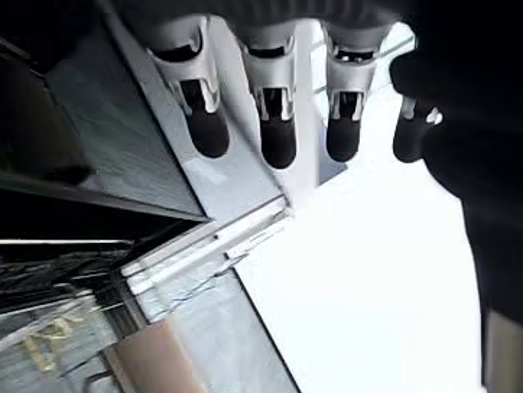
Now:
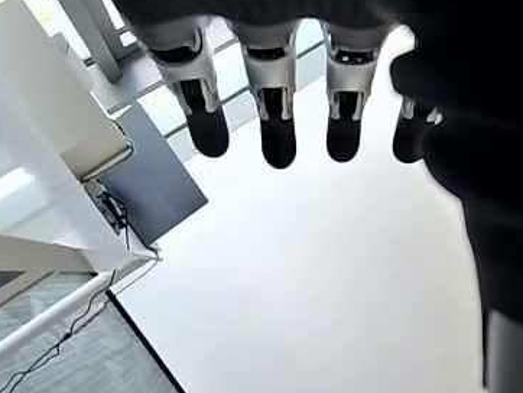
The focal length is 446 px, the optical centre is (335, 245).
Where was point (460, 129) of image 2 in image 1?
on the gripper
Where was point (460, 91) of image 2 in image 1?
on the gripper
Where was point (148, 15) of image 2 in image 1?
on the gripper
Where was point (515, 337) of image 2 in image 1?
on the gripper
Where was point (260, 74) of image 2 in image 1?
on the gripper
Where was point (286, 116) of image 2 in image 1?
on the gripper
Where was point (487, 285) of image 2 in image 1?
on the gripper
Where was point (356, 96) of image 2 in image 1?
on the gripper
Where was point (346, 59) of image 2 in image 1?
on the gripper
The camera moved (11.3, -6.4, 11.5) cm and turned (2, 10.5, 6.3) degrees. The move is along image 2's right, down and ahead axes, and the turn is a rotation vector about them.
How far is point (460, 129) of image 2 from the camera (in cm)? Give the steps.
Same point in image 1: it moves with the camera, so can't triangulate
Depth by eye: about 6.4 cm
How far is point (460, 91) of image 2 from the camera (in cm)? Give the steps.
Same point in image 1: it moves with the camera, so can't triangulate
Depth by eye: about 6.2 cm
